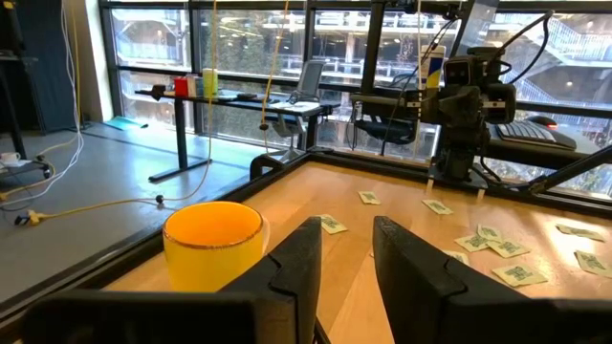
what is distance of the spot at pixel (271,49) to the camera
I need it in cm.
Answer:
309.4 cm.
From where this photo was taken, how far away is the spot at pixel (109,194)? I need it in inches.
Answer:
93.7 in.
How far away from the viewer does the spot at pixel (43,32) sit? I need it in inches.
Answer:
130.3 in.
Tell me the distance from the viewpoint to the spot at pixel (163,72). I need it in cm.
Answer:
359.8 cm.
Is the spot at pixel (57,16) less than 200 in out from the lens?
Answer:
Yes.
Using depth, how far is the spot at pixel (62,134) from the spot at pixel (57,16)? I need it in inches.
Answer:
51.3 in.
